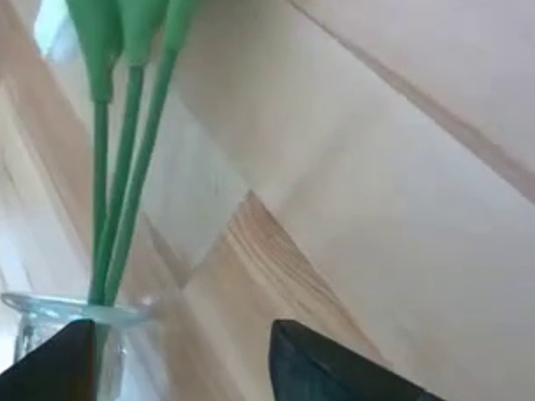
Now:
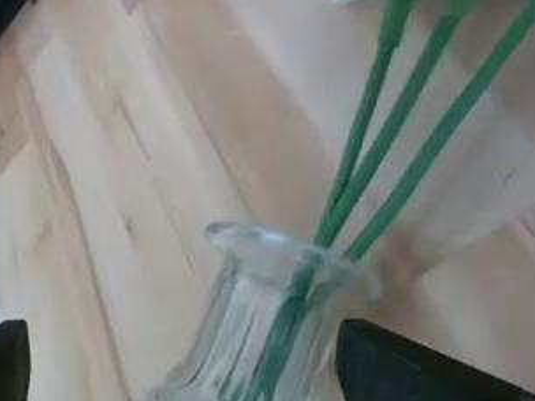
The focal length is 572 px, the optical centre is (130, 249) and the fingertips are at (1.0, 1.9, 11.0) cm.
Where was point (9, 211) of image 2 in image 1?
out of view
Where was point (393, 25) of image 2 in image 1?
[97, 89]
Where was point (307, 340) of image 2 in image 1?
[106, 378]
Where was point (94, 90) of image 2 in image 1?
out of view
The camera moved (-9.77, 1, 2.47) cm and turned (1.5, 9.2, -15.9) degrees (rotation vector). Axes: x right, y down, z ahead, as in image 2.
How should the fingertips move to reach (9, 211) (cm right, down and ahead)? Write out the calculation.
In image 1: out of view, so can't triangulate
Depth by eye ≈ 32.2 cm
Right of the camera = (x - centre x) · depth / focal length = (9 - 130) · 32.2 / 572 = -6.8 cm
Down from the camera = (y - centre y) · depth / focal length = (211 - 249) · 32.2 / 572 = -2.1 cm
From the fingertips = (right, down, depth) - fingertips = (-6.8, -2.1, 32.2) - (1.0, 1.9, 11.0) = (-7.8, -4.0, 21.2) cm
Between the fingers? no
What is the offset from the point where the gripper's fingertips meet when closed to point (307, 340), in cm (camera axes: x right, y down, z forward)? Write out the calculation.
In image 1: (106, 378)
Lens distortion: small
With the camera's turn undone = (106, 378) rotated by (-1.5, -9.2, 15.9) degrees = (-25, 372)
Parallax in x = -25 - 307 = -332 px
Pixels from centre = -25 - 130 = -155 px
Depth = (focal length · move right - pixels from centre · move ahead) / parallax = (572 · (-9.77) - (-155) · 2.47) / (-332) = (-5588.44 - (-382.85)) / (-332) = -5205.59 / (-332) = 15.7 cm
Right of the camera = (x - centre x) · depth / focal length = (307 - 130) · 15.7 / 572 = 4.9 cm
Down from the camera = (y - centre y) · depth / focal length = (340 - 249) · 15.7 / 572 = 2.5 cm
From the fingertips = (right, down, depth) - fingertips = (4.9, 2.5, 15.7) - (1.0, 1.9, 11.0) = (3.9, 0.6, 4.7) cm
Between the fingers? no
